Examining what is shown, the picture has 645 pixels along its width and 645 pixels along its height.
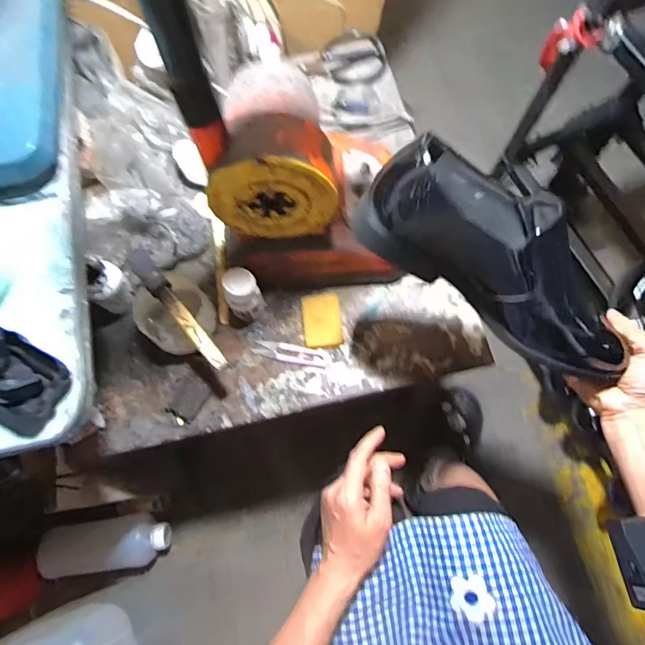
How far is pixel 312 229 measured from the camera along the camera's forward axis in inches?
19.03

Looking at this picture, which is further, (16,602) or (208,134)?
(16,602)

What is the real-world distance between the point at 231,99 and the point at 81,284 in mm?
240

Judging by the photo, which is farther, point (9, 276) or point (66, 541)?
point (66, 541)

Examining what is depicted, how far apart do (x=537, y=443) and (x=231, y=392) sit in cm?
68.8

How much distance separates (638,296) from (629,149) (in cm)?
30.3

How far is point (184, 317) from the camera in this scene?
50.0 centimetres

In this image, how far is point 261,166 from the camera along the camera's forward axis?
15.20 inches

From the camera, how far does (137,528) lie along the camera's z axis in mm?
785

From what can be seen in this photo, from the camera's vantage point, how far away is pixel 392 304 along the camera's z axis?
578 mm

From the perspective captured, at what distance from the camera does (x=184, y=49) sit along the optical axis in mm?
300

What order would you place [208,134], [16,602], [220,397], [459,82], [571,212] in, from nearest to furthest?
[208,134], [220,397], [16,602], [571,212], [459,82]

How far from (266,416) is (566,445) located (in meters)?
0.692

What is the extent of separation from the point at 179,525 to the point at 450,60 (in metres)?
1.423

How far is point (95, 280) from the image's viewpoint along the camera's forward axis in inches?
19.82

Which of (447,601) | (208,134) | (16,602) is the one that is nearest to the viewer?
(208,134)

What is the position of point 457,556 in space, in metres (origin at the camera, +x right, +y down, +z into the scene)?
(0.129, 0.224, 0.412)

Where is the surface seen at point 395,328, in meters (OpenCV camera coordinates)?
(0.097, 0.007, 0.570)

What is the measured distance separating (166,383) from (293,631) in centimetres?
31.5

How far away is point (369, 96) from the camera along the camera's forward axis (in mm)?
656

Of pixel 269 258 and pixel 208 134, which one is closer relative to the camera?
pixel 208 134

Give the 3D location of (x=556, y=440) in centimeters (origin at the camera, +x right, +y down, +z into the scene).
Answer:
(48.9, 24.8, 89.8)

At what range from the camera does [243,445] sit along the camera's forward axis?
90.4 centimetres
